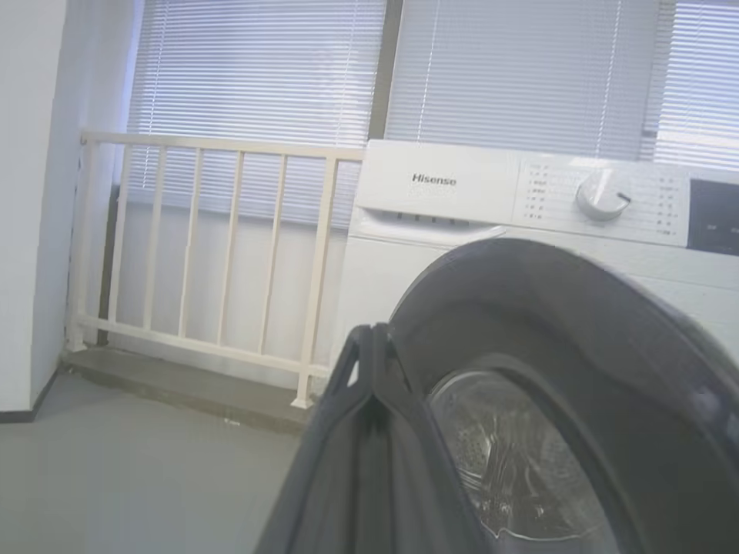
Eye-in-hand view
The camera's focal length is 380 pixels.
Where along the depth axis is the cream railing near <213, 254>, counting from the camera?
137 centimetres
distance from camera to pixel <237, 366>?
144 centimetres
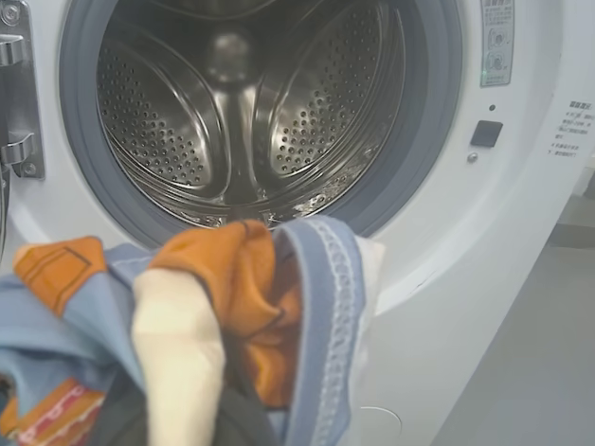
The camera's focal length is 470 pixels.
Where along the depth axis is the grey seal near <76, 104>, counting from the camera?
35 centimetres
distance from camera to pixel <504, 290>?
50 centimetres
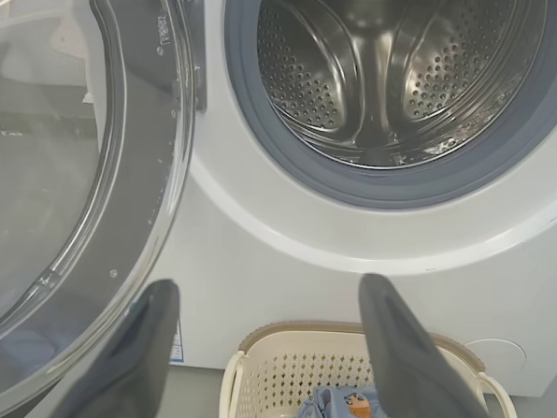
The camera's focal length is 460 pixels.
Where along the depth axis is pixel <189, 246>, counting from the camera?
51 centimetres
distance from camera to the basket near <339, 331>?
56 centimetres
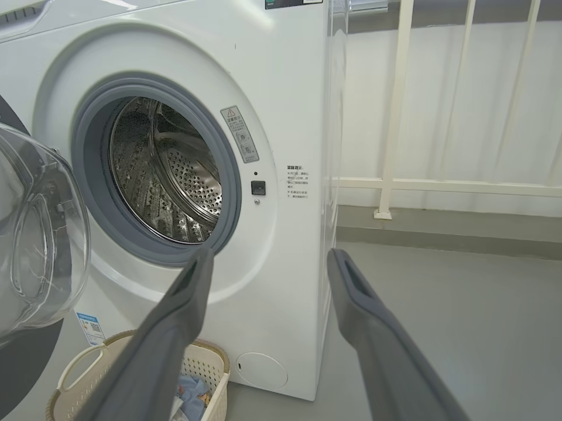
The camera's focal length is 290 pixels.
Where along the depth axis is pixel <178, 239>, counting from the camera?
58 centimetres
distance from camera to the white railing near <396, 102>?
101 centimetres
